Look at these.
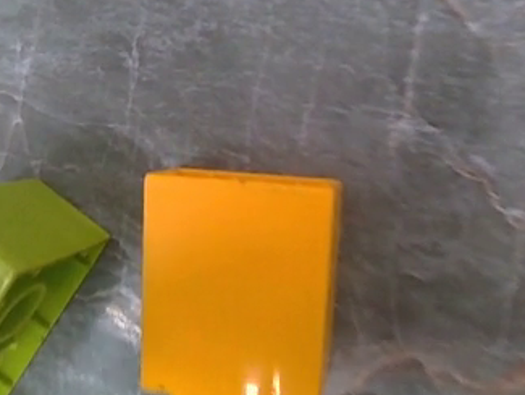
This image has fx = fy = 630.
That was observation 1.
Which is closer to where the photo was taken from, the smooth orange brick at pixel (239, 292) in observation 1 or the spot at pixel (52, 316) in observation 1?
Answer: The smooth orange brick at pixel (239, 292) in observation 1.
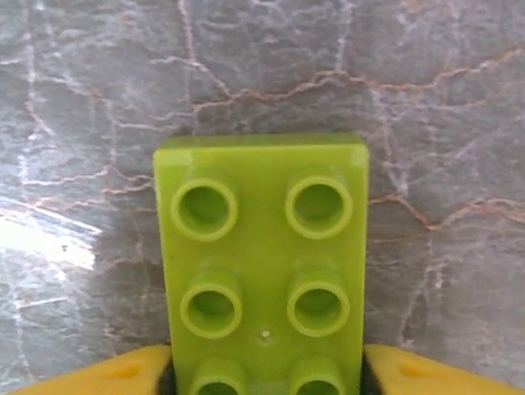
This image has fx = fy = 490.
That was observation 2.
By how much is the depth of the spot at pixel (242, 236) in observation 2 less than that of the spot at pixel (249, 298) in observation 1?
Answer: 28 millimetres.
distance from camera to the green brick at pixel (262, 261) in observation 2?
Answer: About 76 millimetres.
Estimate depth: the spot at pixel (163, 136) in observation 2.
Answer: About 81 millimetres.
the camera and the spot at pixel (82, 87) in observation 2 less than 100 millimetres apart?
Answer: Yes.
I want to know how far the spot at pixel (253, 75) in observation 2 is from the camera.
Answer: About 77 millimetres.
